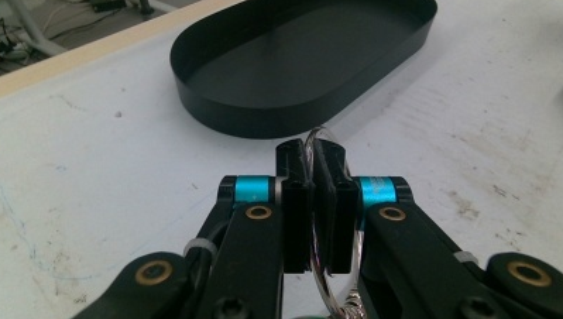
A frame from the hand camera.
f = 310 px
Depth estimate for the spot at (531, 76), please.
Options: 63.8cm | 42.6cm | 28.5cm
28.5cm
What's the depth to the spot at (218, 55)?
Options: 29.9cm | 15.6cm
29.9cm
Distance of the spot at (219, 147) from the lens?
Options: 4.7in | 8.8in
8.8in
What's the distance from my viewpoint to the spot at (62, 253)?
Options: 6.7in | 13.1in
6.7in
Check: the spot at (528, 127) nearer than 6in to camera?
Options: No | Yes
No
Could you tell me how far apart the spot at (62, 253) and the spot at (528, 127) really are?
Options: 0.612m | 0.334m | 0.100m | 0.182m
0.334m
